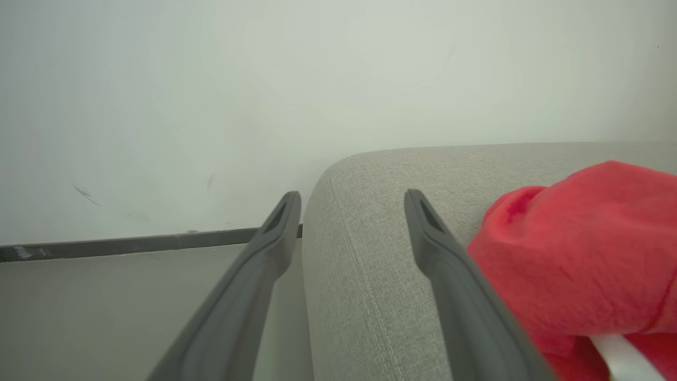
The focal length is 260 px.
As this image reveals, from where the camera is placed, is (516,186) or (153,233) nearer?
(516,186)

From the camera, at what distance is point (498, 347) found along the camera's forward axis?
0.057 metres

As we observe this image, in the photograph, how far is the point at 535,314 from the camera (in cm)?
12.5

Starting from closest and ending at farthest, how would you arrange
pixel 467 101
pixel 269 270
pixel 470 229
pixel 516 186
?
pixel 269 270 → pixel 470 229 → pixel 516 186 → pixel 467 101

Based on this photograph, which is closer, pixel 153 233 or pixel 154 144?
pixel 154 144

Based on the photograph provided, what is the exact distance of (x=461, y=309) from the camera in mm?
66

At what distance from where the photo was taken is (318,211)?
352 mm

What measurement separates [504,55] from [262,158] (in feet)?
1.800

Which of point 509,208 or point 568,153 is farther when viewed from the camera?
point 568,153

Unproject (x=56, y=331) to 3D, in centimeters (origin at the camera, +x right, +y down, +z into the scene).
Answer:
(-55.7, 23.5, 48.5)

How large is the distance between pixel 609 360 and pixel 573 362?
0.86 inches

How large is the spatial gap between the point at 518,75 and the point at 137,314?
949mm

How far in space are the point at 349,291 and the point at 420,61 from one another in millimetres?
485

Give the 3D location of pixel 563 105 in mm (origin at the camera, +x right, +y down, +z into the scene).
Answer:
(534, -257, 611)

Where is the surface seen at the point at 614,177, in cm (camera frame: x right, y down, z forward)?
(15.6, -2.0, 14.2)

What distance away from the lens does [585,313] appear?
0.108 m

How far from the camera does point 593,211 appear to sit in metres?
0.131

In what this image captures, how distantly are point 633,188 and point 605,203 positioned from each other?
15 mm

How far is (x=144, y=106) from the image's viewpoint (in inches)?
18.99

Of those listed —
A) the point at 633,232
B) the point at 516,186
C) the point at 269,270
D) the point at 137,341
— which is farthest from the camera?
the point at 137,341

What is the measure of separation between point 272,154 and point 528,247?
1.748 feet

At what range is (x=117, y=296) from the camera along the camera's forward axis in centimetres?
56.0

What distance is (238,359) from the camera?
2.43 inches
